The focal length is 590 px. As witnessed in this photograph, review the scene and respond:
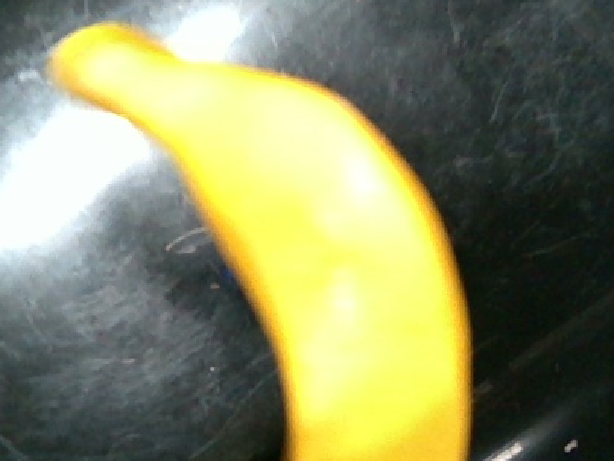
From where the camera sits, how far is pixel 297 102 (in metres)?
0.107

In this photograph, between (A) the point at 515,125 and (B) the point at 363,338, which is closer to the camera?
(B) the point at 363,338

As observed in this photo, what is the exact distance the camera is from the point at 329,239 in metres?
0.102

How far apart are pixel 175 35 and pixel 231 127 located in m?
0.036

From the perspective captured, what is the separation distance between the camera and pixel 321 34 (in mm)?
132

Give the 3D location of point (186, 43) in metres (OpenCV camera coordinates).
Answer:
(-0.026, -0.040, 0.130)

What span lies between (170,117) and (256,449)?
79 millimetres

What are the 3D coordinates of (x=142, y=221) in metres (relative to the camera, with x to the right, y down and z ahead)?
(-0.037, -0.002, 0.132)

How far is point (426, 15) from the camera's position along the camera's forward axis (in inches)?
5.30

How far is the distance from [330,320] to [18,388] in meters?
0.078

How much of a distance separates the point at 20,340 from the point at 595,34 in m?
0.148

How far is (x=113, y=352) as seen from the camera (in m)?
0.133

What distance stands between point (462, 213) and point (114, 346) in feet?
0.282

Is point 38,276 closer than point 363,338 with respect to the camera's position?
No

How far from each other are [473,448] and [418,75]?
9.1 centimetres

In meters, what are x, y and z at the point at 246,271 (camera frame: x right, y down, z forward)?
(-0.011, 0.008, 0.109)

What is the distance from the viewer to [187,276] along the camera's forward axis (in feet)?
0.440

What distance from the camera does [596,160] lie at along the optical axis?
0.141m

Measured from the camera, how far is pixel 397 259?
0.337 ft

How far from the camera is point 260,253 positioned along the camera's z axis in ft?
0.346
